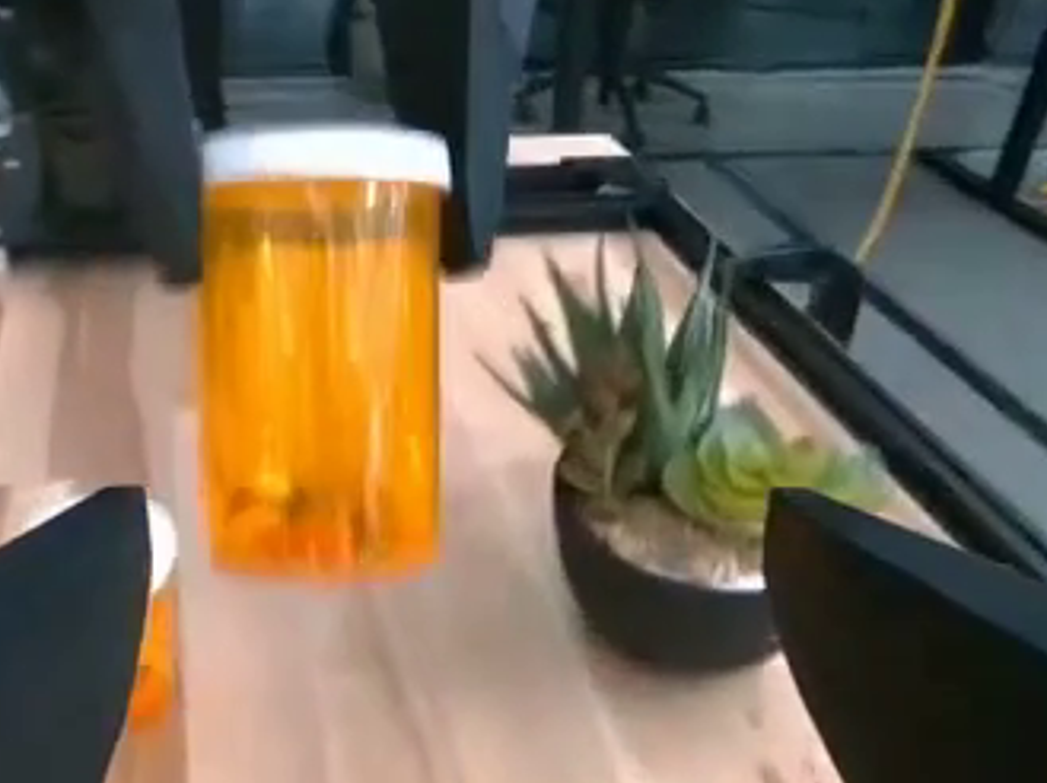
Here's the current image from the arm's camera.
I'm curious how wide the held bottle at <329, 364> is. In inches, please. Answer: 1.5 in
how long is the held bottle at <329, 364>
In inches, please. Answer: I'd put the held bottle at <329, 364> at 2.7 in.
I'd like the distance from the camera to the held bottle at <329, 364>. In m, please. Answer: It's 0.156 m away.
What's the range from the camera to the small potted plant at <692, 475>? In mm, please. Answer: Somewhere near 341 mm.
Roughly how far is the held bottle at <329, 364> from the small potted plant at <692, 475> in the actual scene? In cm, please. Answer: That's roughly 21.9 cm.
